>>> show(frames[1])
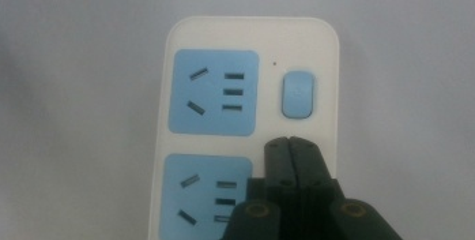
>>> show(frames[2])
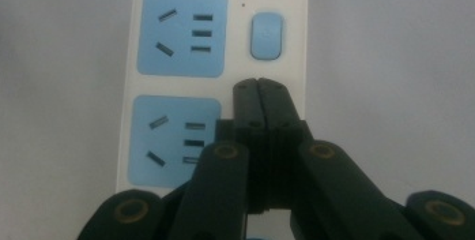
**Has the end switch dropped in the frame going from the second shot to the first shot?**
Yes

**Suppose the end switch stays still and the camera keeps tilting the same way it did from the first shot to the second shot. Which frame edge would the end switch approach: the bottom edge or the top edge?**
The top edge

